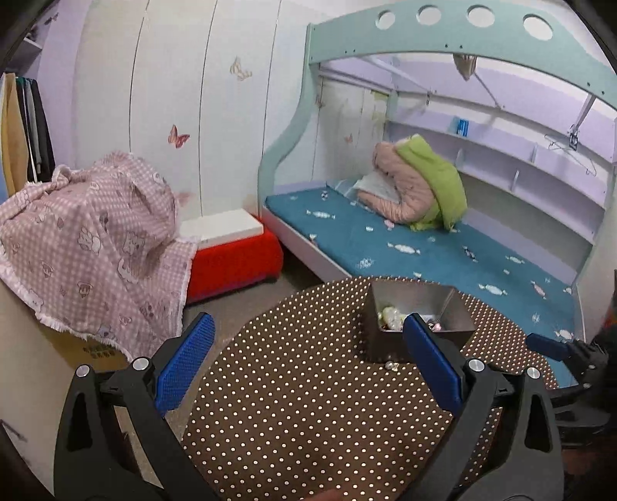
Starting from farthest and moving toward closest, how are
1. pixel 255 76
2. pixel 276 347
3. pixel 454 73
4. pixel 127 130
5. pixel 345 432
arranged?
1. pixel 454 73
2. pixel 255 76
3. pixel 127 130
4. pixel 276 347
5. pixel 345 432

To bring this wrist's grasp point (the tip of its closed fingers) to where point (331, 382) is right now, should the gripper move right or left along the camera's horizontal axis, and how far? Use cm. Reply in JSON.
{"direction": "right", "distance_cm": 2.7}

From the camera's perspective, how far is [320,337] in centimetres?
30.8

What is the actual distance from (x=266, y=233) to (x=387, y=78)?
1613 mm

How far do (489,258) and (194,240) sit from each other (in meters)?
1.628

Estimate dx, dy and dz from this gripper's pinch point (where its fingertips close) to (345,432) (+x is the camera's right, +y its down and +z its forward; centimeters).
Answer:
(3.9, 15.9, 6.1)

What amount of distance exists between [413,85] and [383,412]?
2.122 m

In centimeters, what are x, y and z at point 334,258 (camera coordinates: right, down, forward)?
(11.3, 4.4, 101.9)

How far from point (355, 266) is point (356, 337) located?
0.659 metres

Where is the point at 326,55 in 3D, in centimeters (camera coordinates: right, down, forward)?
(10.3, -110.2, 102.1)

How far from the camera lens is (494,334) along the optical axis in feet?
0.994

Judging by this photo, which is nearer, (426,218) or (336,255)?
(336,255)

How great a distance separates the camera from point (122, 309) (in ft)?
1.585

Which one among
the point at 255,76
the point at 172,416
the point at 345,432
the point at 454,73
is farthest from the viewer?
the point at 454,73

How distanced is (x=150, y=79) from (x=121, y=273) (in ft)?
3.285

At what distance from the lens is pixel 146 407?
4.3 cm

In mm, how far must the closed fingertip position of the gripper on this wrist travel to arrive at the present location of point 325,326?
211

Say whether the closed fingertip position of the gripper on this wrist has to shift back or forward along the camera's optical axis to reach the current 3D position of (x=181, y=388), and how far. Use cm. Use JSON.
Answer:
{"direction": "back", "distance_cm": 6.0}

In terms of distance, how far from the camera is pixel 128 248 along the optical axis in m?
0.581

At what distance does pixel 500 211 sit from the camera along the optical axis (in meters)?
1.236

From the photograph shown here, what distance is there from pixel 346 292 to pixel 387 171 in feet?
3.995

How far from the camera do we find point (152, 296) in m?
0.638

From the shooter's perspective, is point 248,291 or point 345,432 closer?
point 345,432

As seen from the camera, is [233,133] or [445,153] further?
[445,153]

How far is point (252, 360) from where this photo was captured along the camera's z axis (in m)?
0.265

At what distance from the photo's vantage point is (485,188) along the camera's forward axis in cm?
129.4

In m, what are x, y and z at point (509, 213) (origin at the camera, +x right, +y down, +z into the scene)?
(1.379, -0.240, 1.181)
